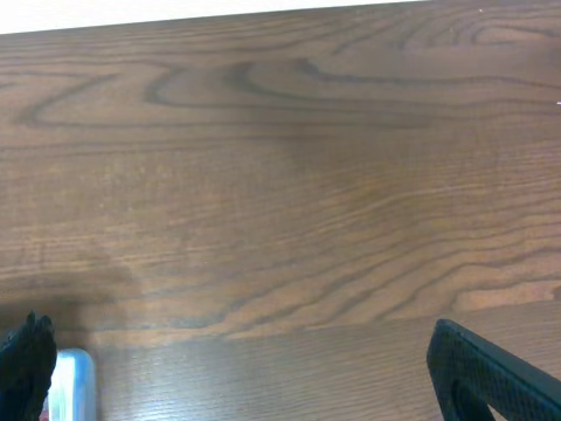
**Does the spot at pixel (76, 246) sit beyond the 80 centimetres mark from the camera?**
no

**what is distance of the spot at pixel (163, 201) to the camera
Tell me briefly.**
I'd estimate 37.2 centimetres.

**How far into the scene is the spot at pixel (250, 56), counting from the camera? Tell me briefly.**
Somewhere near 42.0 centimetres.

